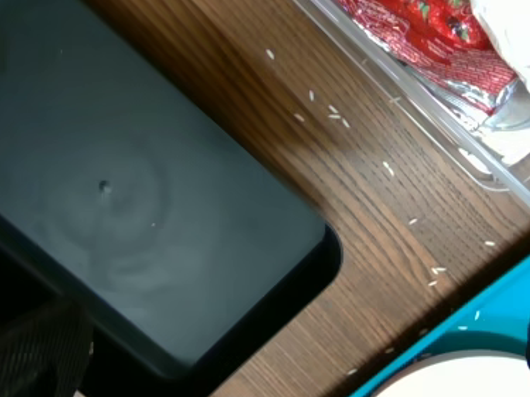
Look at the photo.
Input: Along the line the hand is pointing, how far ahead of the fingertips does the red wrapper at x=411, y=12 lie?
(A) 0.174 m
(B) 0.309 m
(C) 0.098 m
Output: A
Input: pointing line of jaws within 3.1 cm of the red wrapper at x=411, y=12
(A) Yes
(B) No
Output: B
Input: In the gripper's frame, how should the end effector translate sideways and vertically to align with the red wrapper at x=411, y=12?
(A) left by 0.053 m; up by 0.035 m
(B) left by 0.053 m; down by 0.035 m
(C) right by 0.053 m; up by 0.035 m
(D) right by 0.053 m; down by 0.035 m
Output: C
